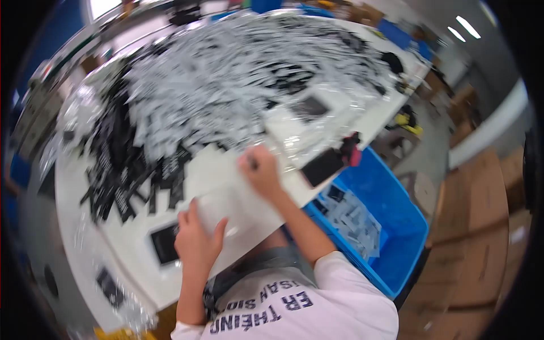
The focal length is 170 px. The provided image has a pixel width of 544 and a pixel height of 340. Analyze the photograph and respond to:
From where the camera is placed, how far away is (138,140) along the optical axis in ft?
1.109

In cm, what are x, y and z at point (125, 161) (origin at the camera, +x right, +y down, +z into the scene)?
(-40.0, -2.4, 35.2)

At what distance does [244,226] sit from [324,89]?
43.7 cm

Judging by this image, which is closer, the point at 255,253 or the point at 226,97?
the point at 226,97

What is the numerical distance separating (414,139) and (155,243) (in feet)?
5.720

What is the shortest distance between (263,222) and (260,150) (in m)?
0.174

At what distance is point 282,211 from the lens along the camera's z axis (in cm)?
31.8

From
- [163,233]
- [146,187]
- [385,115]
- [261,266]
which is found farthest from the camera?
[385,115]

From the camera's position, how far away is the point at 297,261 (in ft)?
1.687

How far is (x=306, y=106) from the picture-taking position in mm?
431

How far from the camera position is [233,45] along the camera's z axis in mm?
432

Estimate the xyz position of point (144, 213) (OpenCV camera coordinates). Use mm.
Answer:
(-324, 111, 347)

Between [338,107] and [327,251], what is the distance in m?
0.372

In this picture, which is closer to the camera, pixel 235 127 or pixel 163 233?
pixel 163 233

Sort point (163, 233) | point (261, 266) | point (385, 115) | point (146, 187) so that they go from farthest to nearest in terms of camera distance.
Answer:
1. point (385, 115)
2. point (261, 266)
3. point (146, 187)
4. point (163, 233)

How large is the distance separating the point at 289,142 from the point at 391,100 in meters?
0.745

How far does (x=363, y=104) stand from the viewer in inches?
19.35

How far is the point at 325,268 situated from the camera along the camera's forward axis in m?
0.300

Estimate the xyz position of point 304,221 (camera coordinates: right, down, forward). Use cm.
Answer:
(6.4, 10.0, 32.8)

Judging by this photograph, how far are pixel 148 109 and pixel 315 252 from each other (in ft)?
1.734

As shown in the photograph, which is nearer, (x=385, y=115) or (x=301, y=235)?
(x=301, y=235)

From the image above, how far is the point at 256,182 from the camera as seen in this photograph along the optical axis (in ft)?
0.989

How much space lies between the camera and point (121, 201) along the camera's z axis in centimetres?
32.7
